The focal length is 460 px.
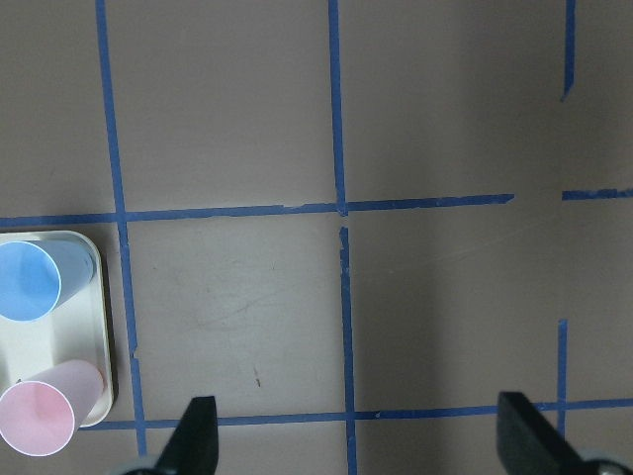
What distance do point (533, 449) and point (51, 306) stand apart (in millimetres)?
428

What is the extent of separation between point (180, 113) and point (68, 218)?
16.8 cm

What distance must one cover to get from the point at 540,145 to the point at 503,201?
0.227 ft

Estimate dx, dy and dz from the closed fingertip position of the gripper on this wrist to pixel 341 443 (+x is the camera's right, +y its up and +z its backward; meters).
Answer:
(0.013, -0.178, -0.369)

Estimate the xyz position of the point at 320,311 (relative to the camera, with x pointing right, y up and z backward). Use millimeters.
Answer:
(2, -80, -511)

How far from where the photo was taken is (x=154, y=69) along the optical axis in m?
0.480

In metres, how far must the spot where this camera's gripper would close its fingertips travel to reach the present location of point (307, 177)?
0.356

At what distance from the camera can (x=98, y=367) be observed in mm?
514

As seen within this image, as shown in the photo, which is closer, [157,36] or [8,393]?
[8,393]

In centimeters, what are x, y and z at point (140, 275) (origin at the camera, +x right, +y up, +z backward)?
(-19.7, -4.0, -50.6)

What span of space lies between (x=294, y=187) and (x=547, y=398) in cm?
37.3

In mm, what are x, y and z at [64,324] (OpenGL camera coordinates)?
(-283, -94, -510)

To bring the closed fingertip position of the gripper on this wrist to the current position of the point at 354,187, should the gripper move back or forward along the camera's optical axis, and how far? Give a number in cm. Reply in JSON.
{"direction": "forward", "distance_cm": 33.4}

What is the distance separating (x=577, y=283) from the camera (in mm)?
506

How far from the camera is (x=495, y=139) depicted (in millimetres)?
487

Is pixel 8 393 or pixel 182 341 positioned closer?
pixel 8 393

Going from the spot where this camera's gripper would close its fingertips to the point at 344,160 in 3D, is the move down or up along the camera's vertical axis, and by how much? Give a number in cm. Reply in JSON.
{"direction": "up", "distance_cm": 14.2}

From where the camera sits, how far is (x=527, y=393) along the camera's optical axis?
521mm

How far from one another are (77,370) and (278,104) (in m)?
0.353

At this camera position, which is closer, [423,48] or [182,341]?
[423,48]

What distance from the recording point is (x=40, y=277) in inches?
19.02

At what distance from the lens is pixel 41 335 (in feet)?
1.678

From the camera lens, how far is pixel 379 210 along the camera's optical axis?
1.630ft

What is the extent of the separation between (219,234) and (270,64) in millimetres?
187

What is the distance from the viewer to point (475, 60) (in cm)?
47.8
